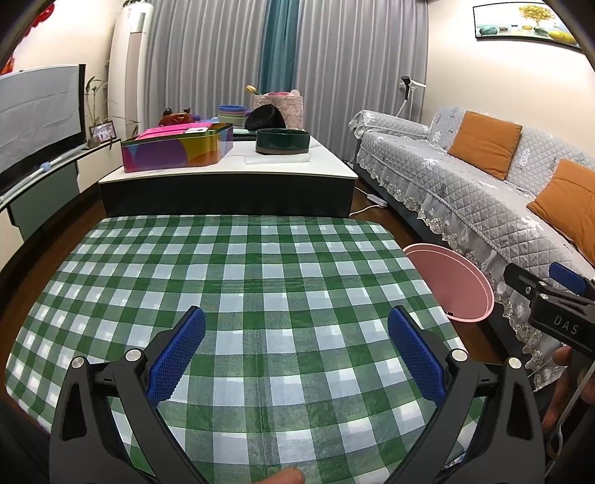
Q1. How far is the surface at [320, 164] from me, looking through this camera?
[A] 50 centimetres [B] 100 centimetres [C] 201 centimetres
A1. A

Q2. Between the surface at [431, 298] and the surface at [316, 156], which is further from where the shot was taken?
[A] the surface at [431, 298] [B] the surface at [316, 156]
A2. B

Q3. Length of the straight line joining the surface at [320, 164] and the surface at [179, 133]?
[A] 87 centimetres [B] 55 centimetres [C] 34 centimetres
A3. C

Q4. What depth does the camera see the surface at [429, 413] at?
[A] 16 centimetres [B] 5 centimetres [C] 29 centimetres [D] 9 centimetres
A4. A

